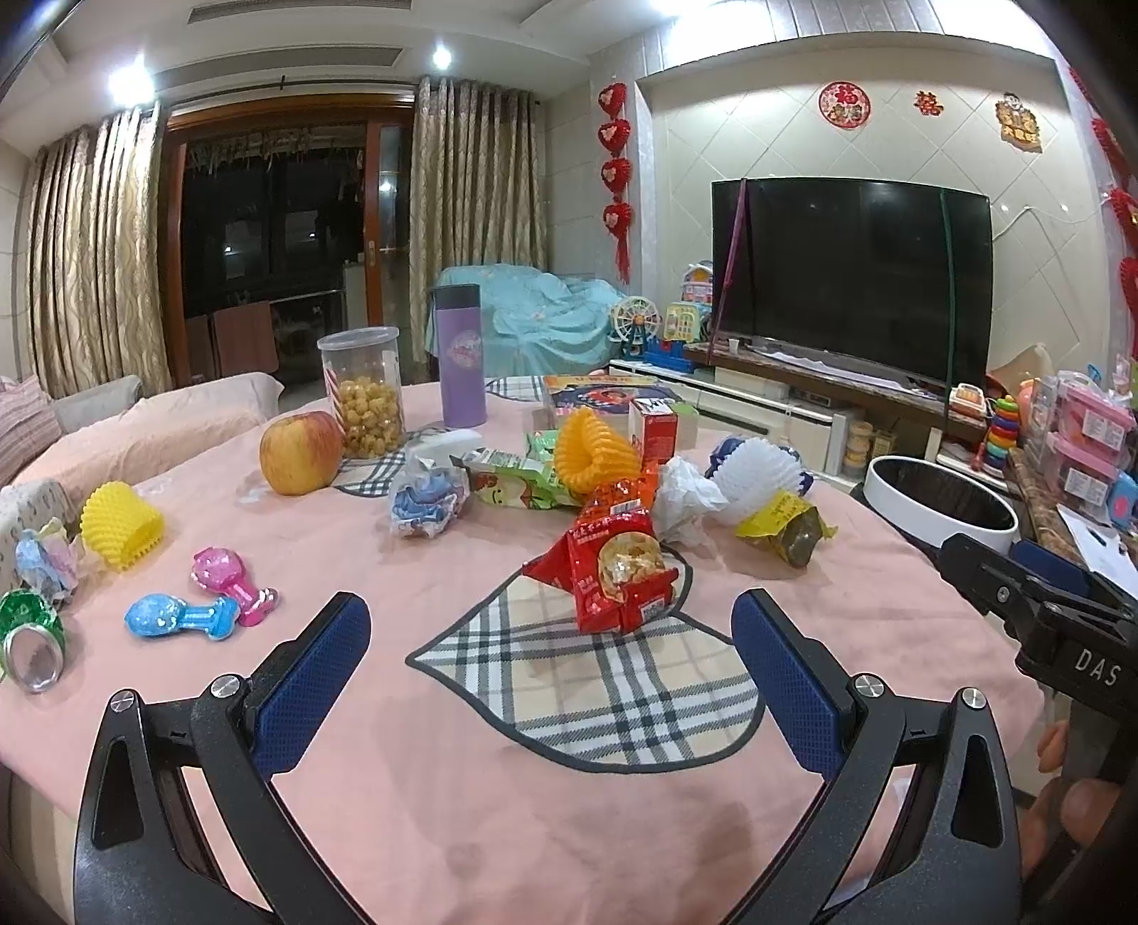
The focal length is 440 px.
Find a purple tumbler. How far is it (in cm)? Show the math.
Location: (456, 307)
Opposite edges: (437, 357), (482, 355)
Apparent span = sqrt((482 - 437)**2 + (357 - 355)**2) = 45 px
Real span ~ 6.0 cm
Distance = focal length * real span / apparent span = 440 * 6.0 / 45 = 58.7 cm
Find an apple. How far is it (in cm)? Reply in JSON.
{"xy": [302, 447], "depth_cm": 37.9}
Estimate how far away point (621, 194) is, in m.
2.066
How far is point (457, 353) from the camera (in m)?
0.560
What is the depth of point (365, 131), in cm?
208.0
